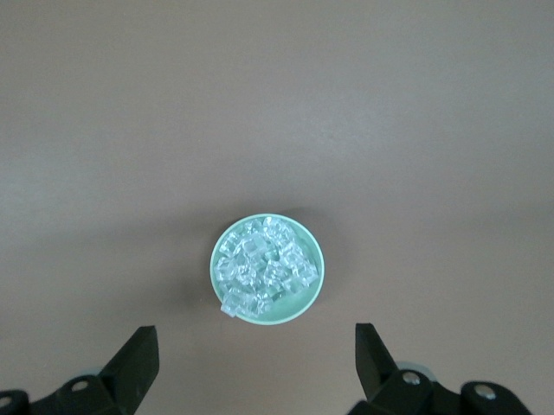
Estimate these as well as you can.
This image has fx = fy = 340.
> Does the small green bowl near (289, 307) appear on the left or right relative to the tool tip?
Right
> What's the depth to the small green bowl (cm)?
Roughly 40.3cm
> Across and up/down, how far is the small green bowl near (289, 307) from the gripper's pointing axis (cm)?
Right: 2.6cm and down: 8.6cm
